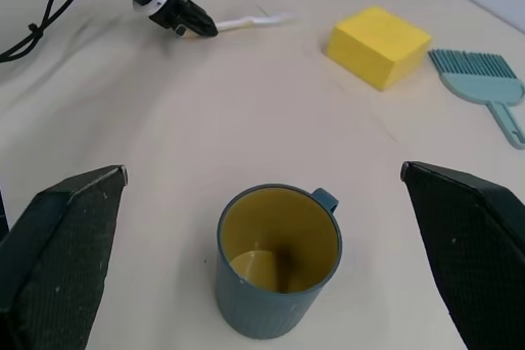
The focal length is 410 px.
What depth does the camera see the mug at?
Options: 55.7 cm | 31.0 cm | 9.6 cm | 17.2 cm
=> 31.0 cm
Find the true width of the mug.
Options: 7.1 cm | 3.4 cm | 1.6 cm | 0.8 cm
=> 7.1 cm
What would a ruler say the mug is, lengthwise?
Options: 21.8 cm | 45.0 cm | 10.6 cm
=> 10.6 cm
